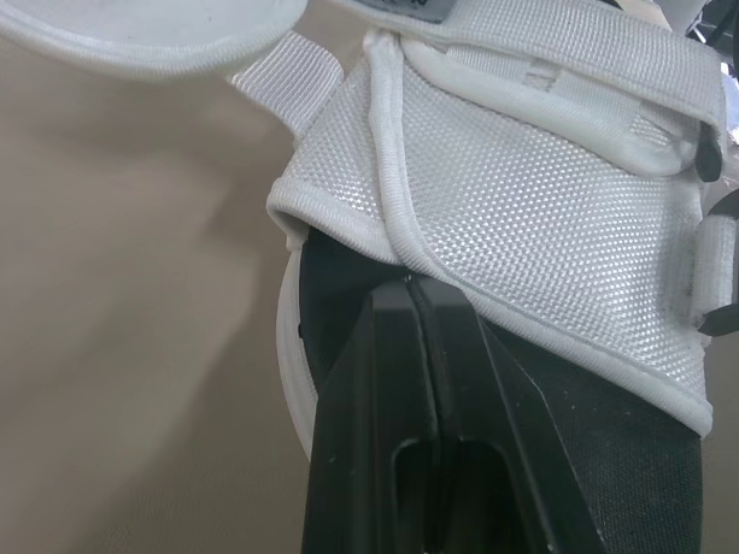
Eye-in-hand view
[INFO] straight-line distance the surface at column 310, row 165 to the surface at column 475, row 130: 4.2 cm
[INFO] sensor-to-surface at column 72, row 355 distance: 10.4 cm
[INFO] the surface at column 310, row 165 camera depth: 10.5 cm
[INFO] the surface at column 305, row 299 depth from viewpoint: 9.7 cm
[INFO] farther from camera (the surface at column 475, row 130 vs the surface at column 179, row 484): The surface at column 475, row 130
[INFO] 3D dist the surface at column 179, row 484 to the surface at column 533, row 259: 8.7 cm
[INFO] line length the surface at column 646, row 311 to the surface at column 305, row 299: 7.7 cm
